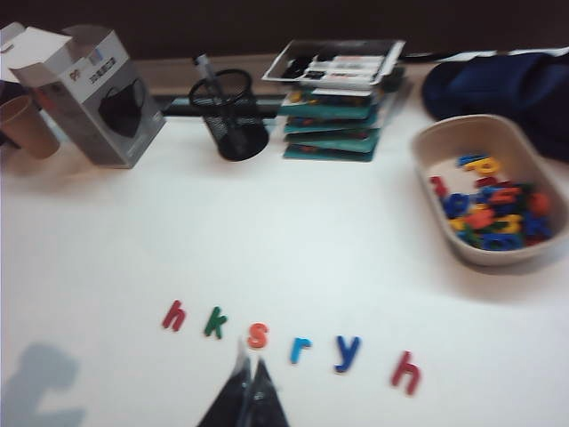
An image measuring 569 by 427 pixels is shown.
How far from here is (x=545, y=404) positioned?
12.24 inches

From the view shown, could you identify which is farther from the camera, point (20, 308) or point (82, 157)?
point (82, 157)

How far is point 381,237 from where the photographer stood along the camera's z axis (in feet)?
1.47

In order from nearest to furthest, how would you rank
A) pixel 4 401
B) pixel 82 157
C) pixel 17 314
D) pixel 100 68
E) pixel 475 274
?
pixel 475 274 → pixel 4 401 → pixel 17 314 → pixel 100 68 → pixel 82 157

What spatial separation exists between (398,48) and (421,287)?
0.31m

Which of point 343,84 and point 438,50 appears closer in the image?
point 343,84

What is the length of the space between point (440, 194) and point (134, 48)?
65.3cm

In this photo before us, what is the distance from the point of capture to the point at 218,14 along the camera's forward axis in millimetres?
670

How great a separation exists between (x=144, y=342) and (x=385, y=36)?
53.2 cm

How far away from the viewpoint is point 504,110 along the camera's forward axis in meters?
0.46

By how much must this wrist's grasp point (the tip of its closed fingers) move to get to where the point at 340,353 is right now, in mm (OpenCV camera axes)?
(56, 93, 277)

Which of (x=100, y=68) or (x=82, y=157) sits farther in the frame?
(x=82, y=157)

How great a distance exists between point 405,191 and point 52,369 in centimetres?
44.6

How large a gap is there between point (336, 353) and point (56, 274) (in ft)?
1.29

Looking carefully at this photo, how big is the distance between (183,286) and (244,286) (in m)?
0.08

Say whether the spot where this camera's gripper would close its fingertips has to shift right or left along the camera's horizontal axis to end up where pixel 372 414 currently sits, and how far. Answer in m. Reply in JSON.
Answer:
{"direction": "right", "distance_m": 0.077}

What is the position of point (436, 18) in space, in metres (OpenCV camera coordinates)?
(0.204, -0.270, 0.565)

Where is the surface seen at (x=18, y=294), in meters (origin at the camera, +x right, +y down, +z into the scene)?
(-0.357, 0.109, 0.533)

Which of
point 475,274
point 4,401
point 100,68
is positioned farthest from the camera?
point 100,68

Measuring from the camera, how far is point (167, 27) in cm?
72.5

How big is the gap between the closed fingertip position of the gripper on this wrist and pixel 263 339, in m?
0.32

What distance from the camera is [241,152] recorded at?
0.59 meters

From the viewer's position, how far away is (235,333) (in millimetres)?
417

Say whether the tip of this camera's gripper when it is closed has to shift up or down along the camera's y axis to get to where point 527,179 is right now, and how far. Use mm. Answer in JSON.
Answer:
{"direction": "up", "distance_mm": 71}

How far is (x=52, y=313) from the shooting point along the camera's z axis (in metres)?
0.50

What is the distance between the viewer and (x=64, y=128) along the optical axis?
0.62m

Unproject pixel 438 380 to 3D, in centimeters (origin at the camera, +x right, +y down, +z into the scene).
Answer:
(12.5, 14.1, 34.1)
